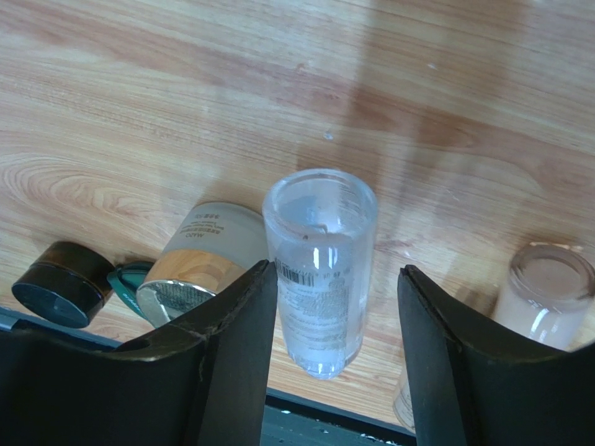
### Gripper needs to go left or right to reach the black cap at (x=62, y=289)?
left

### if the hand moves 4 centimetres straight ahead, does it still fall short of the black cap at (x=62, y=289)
No.

